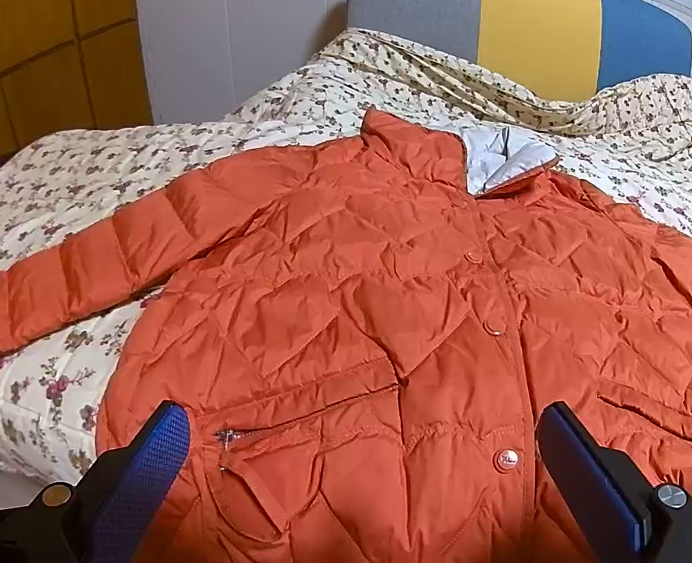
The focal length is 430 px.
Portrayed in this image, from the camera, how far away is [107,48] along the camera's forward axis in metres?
1.288

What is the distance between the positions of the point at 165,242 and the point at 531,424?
1.112 feet

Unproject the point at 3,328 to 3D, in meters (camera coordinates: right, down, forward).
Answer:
(-0.327, 0.043, 0.308)

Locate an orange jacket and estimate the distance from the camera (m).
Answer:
(400, 352), 0.276 m

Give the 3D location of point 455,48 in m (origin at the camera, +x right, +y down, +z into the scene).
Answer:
(0.302, -0.658, 1.050)

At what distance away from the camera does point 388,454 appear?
0.236 metres

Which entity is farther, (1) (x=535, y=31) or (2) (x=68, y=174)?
(1) (x=535, y=31)

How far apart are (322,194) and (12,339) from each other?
336 millimetres

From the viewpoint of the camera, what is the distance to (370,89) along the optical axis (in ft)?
3.353

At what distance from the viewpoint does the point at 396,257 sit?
345mm

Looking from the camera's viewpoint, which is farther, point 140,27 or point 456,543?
point 140,27

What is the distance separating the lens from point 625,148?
101.8cm

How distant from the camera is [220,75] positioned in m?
1.574

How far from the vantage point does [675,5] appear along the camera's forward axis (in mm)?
988

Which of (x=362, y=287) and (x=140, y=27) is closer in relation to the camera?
(x=362, y=287)

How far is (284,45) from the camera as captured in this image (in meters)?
1.447

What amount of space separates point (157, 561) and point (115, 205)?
0.445 m

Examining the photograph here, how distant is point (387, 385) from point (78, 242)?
361 mm
